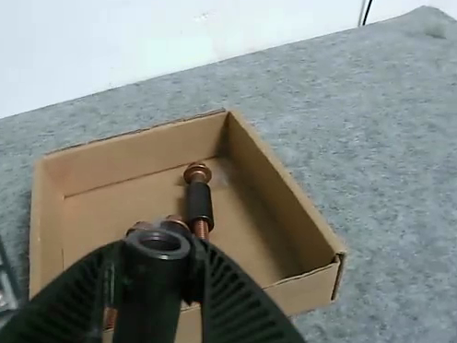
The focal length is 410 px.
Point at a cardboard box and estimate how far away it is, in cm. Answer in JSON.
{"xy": [95, 188], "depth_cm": 32.1}
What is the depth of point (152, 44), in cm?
44.8
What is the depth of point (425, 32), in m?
0.461
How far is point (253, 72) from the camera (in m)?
0.444
